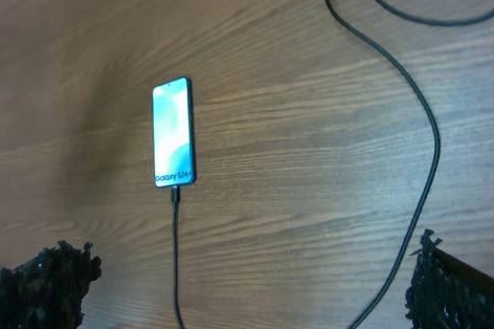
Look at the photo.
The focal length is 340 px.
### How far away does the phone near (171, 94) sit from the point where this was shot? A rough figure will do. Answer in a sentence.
The depth at the phone near (171, 94) is 512 mm.

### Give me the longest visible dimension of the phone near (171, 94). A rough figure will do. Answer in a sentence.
The true length of the phone near (171, 94), not its pixel size, is 156 mm.

